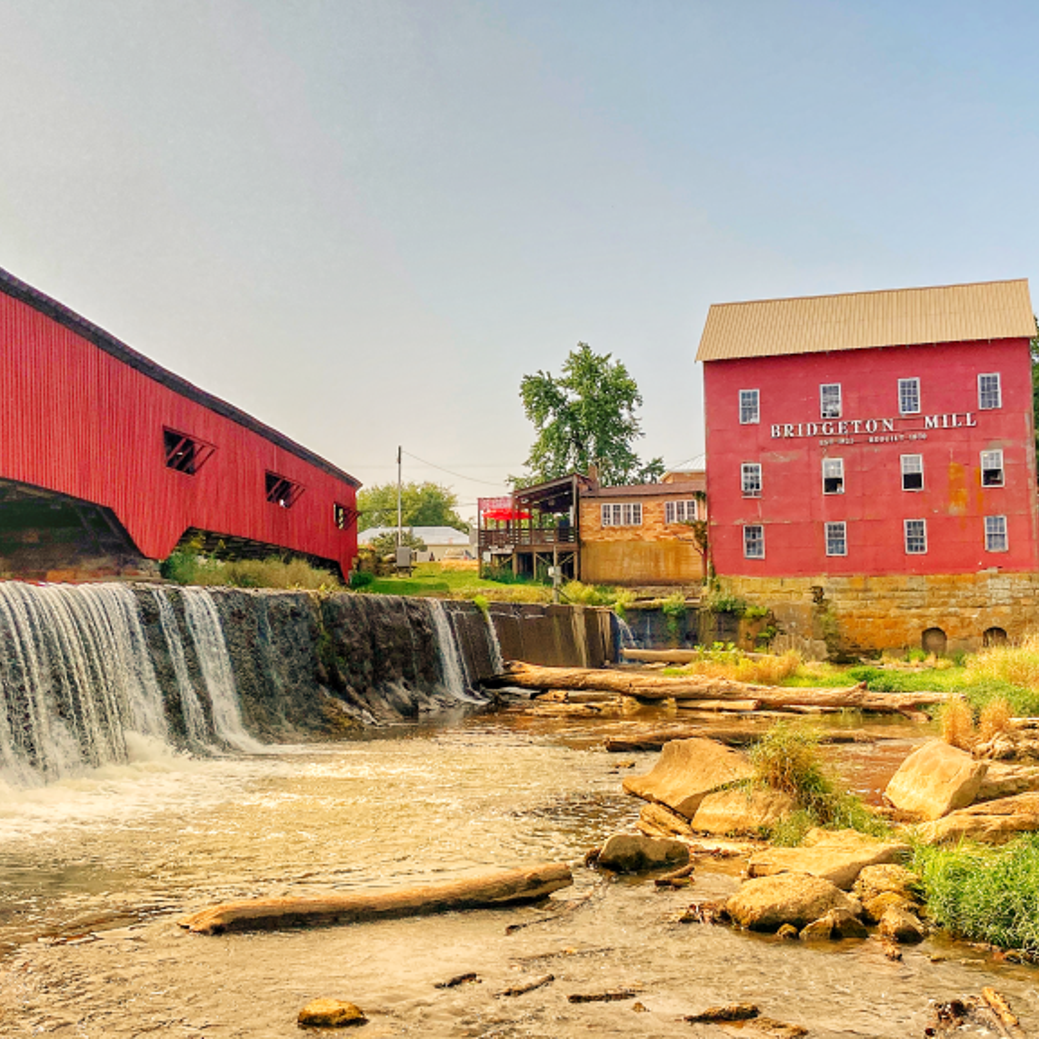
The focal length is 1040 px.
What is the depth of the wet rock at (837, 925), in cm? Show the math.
Opposite edges: (799, 933), (866, 930)
Real size ≈ 38.6 cm
Apparent size = √((866 − 799)² + (933 − 930)²) = 67 px
Depth = focal length × real size / apparent size = 1040 × 38.6 / 67 = 599.2 cm
